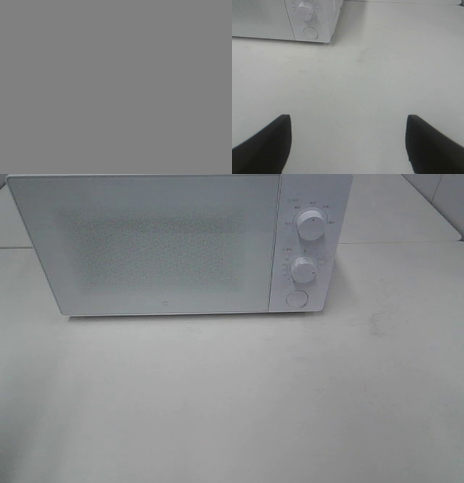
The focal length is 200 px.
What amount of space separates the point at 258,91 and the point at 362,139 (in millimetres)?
249

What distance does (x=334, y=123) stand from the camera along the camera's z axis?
1.303 feet

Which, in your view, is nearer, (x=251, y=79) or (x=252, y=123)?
(x=252, y=123)

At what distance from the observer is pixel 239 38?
56.5cm

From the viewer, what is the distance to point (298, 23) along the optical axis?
0.487 meters

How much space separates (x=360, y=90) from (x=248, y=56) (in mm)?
302

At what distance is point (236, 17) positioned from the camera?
0.498 meters

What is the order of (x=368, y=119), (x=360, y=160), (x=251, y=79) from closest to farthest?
(x=360, y=160), (x=368, y=119), (x=251, y=79)

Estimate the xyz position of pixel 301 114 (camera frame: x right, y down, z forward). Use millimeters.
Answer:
(-92, 55, 410)

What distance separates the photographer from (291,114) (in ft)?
1.349

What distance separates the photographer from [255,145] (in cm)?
8.3

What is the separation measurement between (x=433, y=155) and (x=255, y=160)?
0.072m

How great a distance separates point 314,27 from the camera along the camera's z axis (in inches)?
19.22

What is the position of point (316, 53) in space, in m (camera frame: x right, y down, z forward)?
(-0.080, -0.087, 0.521)

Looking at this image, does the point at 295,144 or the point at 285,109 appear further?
the point at 285,109

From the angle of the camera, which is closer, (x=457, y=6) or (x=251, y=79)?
(x=251, y=79)

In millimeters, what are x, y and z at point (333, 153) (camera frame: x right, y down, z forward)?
(-24, 114, 363)

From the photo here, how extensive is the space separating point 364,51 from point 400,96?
0.160 meters

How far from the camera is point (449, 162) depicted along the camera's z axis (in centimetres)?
7.8

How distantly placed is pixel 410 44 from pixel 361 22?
0.531ft

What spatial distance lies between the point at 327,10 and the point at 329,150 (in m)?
0.302

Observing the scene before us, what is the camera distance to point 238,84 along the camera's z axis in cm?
46.2

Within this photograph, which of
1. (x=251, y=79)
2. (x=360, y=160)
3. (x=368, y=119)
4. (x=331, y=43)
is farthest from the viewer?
(x=331, y=43)
